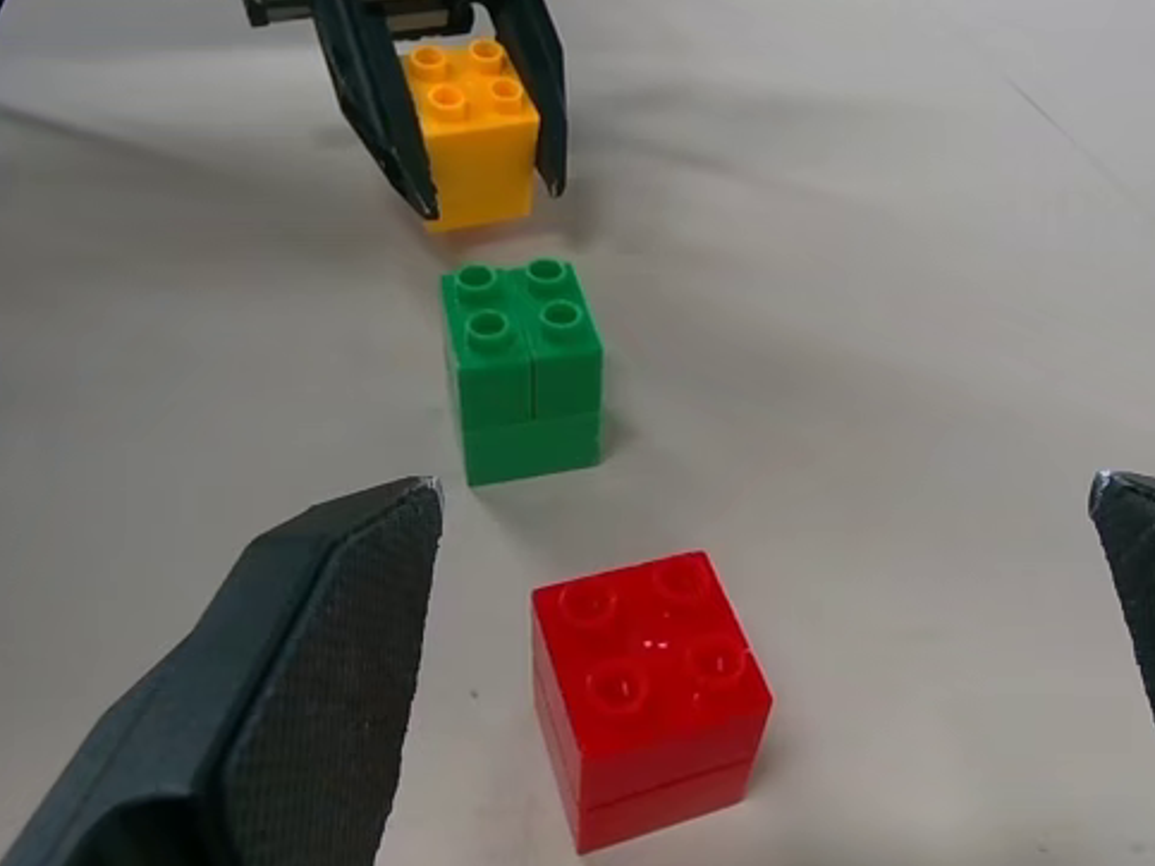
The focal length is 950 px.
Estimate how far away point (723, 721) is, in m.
0.150
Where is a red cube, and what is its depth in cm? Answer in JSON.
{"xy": [651, 694], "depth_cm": 15.1}
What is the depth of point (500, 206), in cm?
27.9
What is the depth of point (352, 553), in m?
0.076
